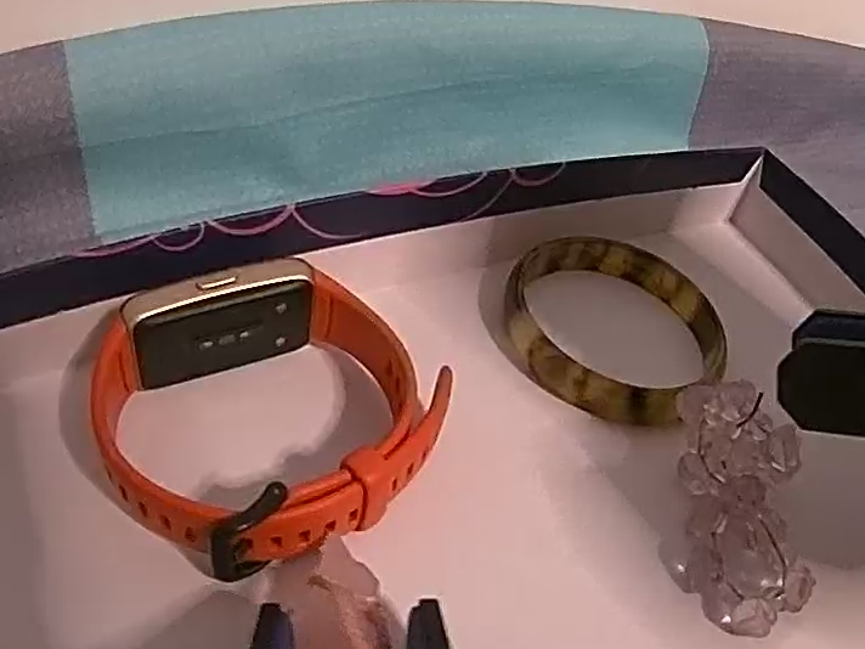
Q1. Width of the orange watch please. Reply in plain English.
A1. A grasp on the orange watch requires a jaw opening of about 6.8 centimetres.

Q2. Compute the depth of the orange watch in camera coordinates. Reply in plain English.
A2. From the lens, the orange watch is about 15.4 centimetres away.

